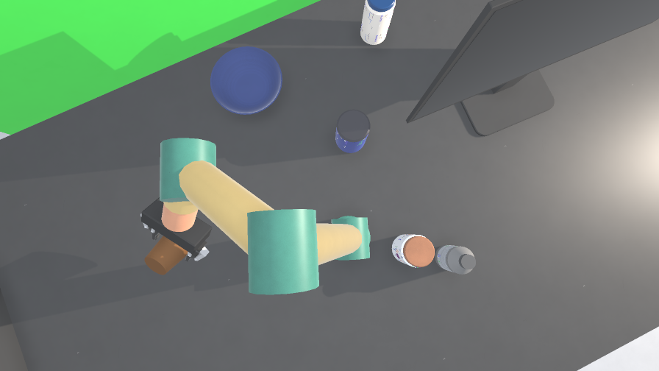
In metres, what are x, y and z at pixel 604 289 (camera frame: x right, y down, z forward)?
(0.649, 0.245, 0.787)

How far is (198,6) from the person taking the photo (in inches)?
35.80

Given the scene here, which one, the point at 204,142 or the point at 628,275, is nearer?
the point at 204,142

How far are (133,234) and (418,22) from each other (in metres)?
0.894

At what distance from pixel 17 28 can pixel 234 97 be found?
1.583ft

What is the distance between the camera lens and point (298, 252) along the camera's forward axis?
0.339 meters

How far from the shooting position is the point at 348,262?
0.793 m

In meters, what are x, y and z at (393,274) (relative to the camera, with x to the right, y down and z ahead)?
(0.151, 0.210, 0.790)

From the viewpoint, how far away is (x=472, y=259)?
0.676 meters

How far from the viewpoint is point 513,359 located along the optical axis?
2.511 feet

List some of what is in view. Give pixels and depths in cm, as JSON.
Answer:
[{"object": "bottle", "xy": [455, 259], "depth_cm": 69.6}, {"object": "jar", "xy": [413, 250], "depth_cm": 67.4}, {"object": "bowl", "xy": [246, 80], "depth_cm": 84.9}, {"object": "can", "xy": [351, 130], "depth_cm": 72.3}]

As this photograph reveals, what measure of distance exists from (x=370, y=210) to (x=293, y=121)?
11.52 inches

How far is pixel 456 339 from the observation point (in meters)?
0.771

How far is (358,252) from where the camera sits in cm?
66.5

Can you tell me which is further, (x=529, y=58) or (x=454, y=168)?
(x=454, y=168)

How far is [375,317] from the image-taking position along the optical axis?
776 mm

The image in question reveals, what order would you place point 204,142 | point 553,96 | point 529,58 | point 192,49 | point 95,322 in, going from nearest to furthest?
point 204,142
point 529,58
point 95,322
point 553,96
point 192,49

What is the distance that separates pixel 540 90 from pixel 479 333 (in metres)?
0.614
